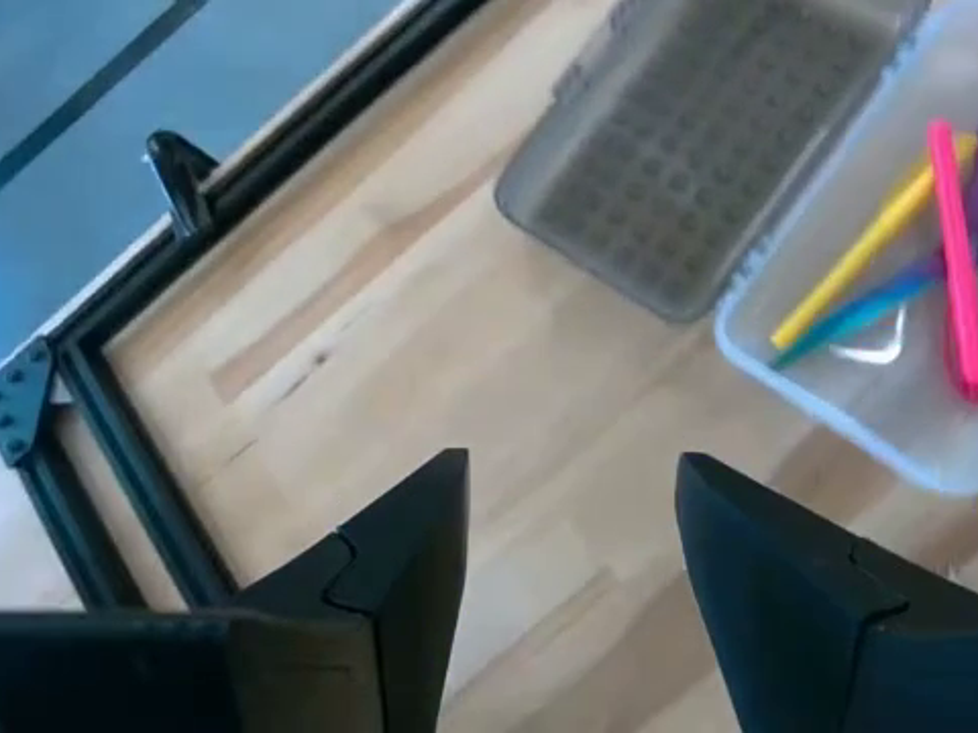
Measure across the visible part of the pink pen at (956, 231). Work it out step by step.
Real span ≈ 14.0 cm
Endpoints: (945, 120), (974, 402)
Span in pixels = sqrt((974 - 945)^2 + (402 - 120)^2) = 283 px
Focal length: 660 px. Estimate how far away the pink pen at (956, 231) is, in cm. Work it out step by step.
Depth = focal length * real span / span in pixels = 660 * 14.0 / 283 = 32.7 cm
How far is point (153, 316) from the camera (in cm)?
42.5
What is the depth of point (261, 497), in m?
0.38
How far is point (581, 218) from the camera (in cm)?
36.9
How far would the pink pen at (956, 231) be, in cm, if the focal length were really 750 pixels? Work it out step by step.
Depth = focal length * real span / span in pixels = 750 * 14.0 / 283 = 37.1 cm
